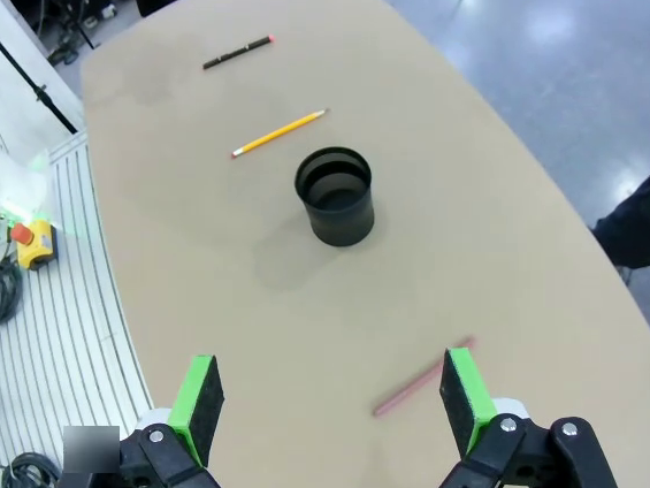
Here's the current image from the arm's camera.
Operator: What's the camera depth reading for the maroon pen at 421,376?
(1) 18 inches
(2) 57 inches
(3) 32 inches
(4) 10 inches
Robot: 1
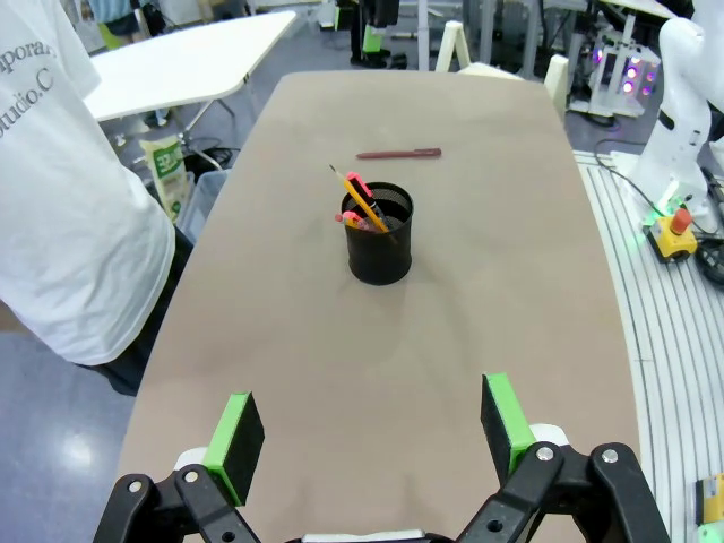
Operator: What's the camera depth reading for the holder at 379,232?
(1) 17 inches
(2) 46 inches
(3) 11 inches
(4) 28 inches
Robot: 1
